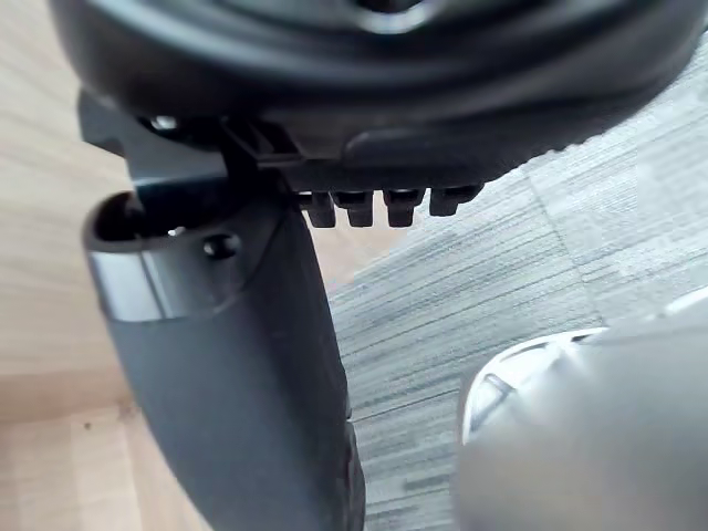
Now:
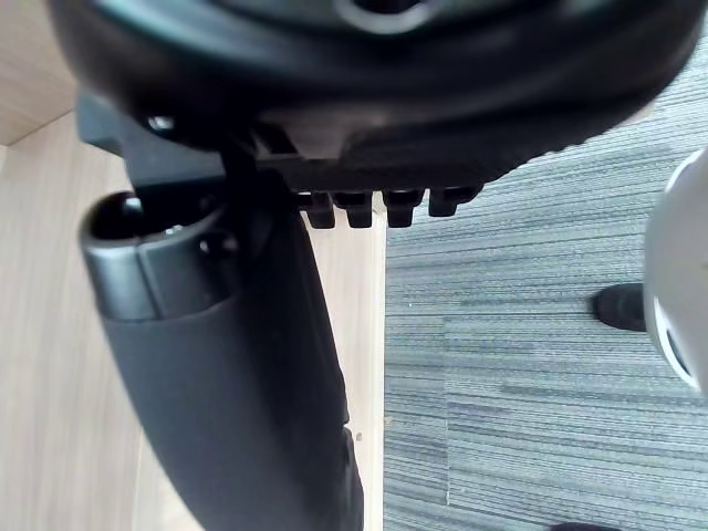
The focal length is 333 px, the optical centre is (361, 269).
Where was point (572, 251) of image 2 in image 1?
[415, 340]
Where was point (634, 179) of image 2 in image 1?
[439, 265]
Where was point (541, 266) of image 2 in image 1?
[396, 359]
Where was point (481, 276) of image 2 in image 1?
[354, 381]
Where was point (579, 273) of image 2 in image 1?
[426, 358]
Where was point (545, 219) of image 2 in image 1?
[386, 316]
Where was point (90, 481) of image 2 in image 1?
out of view
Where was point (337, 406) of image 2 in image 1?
on the gripper
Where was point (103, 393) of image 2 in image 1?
out of view
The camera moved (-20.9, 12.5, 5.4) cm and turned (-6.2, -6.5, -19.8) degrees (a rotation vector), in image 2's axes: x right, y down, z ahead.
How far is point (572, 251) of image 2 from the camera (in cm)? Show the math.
Same point in image 1: (415, 340)
Lens distortion: small
With the camera's turn undone = (415, 340) rotated by (6.2, 6.5, 19.8) degrees = (431, 325)
Shift in x = 431 − 572 = -141 px
Pixels from centre = 431 − 361 = 70 px
Depth = (focal length × move right − pixels from centre × move ahead) / shift = (333 × (-20.9) − 70 × 5.4) / (-141) = (-6959.7 − 378) / (-141) = -7337.7 / (-141) = 52.0 cm
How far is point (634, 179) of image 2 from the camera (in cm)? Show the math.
Same point in image 1: (439, 265)
Lens distortion: small
With the camera's turn undone = (439, 265) rotated by (6.2, 6.5, 19.8) degrees = (483, 263)
Shift in x = 483 − 634 = -151 px
Pixels from centre = 483 − 361 = 122 px
Depth = (focal length × move right − pixels from centre × move ahead) / shift = (333 × (-20.9) − 122 × 5.4) / (-151) = (-6959.7 − 658.8) / (-151) = -7618.5 / (-151) = 50.5 cm
